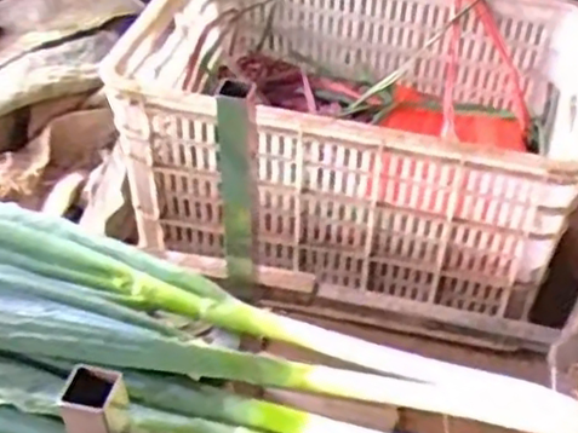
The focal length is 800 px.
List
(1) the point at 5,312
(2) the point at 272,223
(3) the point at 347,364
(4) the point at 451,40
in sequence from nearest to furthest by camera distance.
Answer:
(1) the point at 5,312 < (3) the point at 347,364 < (2) the point at 272,223 < (4) the point at 451,40

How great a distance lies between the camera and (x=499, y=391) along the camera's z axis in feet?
2.268

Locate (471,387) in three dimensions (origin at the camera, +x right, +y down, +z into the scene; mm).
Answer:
(162, 152, 694)

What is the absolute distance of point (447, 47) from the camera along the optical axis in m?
1.040

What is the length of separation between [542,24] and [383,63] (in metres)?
0.214

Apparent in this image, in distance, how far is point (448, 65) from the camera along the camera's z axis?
41.70 inches

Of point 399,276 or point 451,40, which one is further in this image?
point 451,40

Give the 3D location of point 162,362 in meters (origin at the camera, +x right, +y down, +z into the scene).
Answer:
(-0.101, 0.118, 0.658)

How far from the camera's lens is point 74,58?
1.149m

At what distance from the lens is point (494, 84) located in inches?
41.77

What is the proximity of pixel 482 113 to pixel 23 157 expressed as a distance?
63.2cm

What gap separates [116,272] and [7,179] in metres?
0.414

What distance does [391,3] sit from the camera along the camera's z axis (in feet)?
3.344

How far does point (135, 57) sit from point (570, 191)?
1.547ft

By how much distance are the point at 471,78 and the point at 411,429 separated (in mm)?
555

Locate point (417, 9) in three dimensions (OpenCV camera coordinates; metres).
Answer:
(0.163, -0.264, 1.015)

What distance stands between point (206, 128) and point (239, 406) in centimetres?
30.6

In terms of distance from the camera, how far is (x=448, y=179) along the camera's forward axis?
0.808 meters

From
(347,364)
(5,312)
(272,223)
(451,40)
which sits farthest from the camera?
(451,40)

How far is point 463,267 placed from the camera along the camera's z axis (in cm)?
88.3

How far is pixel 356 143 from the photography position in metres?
0.802

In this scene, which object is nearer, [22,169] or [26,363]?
[26,363]

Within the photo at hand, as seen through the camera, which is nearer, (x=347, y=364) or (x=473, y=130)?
(x=347, y=364)
